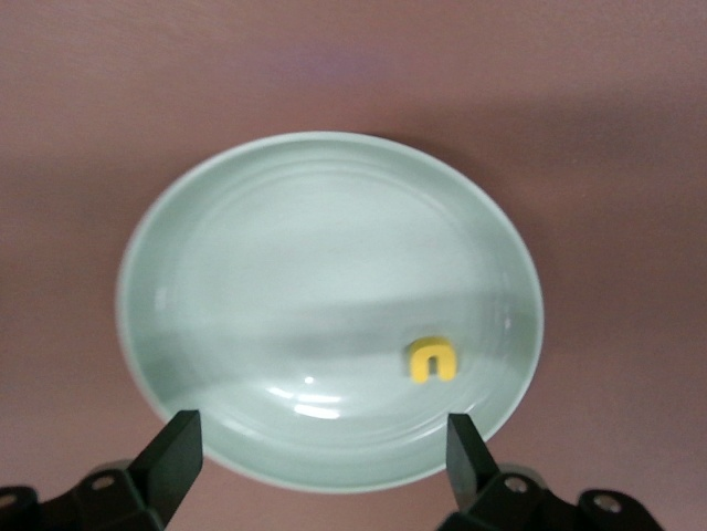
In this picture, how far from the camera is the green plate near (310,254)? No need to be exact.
8 inches
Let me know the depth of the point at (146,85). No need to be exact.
7 inches
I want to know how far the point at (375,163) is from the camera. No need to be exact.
7 inches
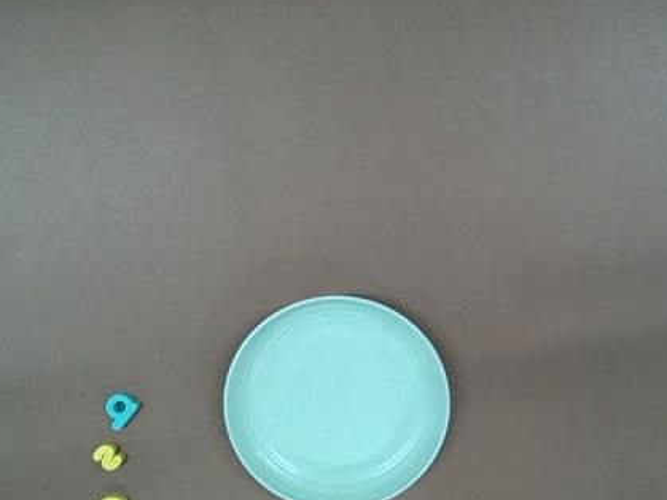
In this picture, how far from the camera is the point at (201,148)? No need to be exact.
21 inches
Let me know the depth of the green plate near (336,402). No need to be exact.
22 inches
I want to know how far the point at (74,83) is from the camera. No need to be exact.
22 inches
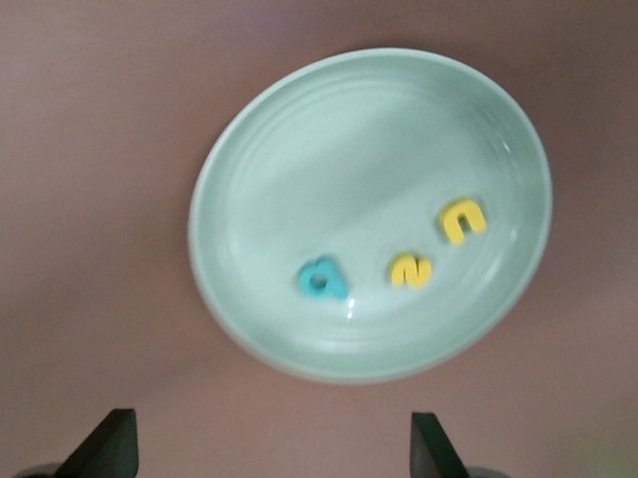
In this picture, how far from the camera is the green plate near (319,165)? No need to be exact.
10 inches
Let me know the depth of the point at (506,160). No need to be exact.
10 inches
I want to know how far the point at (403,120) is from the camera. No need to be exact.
10 inches
